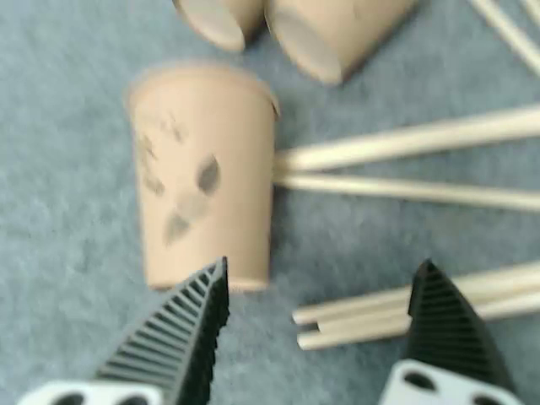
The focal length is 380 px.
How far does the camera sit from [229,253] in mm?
141

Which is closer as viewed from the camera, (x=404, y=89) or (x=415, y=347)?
(x=415, y=347)

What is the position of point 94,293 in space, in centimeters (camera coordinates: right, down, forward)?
(-8.2, 4.7, 18.9)

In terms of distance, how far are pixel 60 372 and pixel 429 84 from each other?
22.2 cm

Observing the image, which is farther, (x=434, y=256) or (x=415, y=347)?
(x=434, y=256)

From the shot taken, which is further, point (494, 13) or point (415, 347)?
point (494, 13)

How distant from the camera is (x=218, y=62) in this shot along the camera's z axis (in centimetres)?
22.4

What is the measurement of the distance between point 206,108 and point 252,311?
0.088 meters

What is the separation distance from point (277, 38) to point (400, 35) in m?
0.064

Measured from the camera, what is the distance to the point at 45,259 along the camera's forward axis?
0.201 metres

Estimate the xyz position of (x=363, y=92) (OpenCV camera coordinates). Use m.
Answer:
(0.051, -0.053, 0.192)

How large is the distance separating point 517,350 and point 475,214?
55mm

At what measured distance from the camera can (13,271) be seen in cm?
20.2

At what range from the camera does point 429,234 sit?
16.2cm

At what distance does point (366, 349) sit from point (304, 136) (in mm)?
101

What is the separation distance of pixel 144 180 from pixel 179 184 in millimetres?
18

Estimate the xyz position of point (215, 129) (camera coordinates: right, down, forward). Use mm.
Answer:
(-17, -26, 146)

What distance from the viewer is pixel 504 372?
0.244ft

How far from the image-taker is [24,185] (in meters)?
0.221

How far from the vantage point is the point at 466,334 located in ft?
0.276

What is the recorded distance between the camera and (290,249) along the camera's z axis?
0.567 ft
